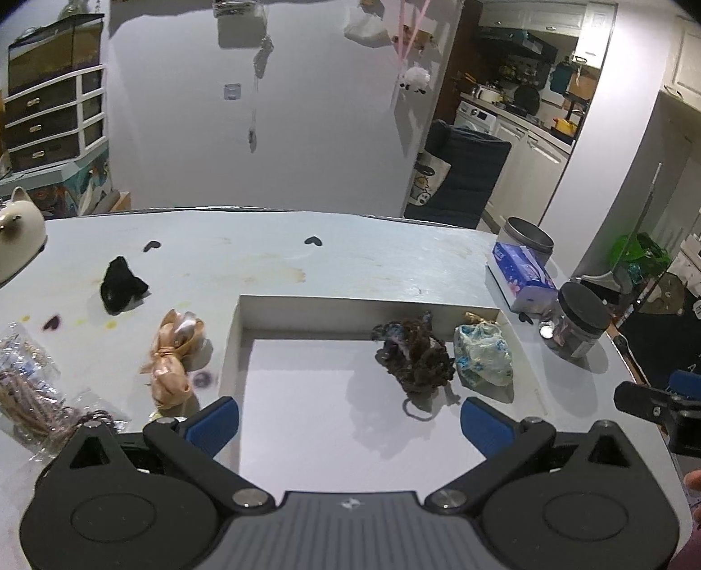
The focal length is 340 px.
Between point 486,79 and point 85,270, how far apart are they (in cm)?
354.4

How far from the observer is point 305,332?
1.226 feet

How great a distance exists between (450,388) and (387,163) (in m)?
1.003

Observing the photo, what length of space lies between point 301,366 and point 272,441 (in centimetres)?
9.0

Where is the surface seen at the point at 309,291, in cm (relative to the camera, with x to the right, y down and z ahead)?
(-5.4, 0.8, 43.5)

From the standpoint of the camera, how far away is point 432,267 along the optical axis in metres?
0.526

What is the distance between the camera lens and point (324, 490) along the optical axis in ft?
0.794

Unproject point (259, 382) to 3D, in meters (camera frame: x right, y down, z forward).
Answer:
(-0.091, 0.095, 0.315)

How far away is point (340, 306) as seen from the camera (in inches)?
14.22

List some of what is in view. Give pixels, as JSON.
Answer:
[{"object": "thin black hair tie", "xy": [416, 410]}]

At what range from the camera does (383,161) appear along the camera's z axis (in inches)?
46.10

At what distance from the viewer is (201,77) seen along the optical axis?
0.862m

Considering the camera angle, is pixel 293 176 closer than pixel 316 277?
No

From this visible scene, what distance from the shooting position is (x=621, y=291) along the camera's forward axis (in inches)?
53.60

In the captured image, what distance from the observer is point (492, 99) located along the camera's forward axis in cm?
237.9

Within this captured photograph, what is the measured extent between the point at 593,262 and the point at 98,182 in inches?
91.17

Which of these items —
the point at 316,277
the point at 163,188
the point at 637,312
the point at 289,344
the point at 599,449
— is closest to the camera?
the point at 599,449

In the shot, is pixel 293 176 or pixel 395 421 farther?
pixel 293 176
